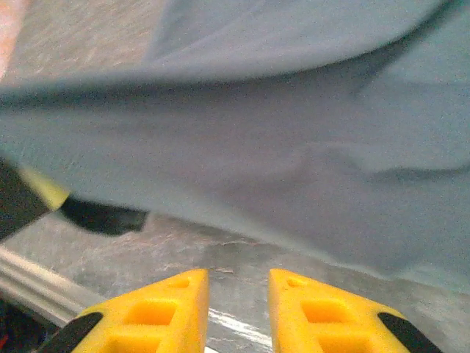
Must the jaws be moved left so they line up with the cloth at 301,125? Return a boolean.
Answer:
false
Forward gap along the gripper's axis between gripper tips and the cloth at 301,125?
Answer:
0.166 metres along the approach axis.
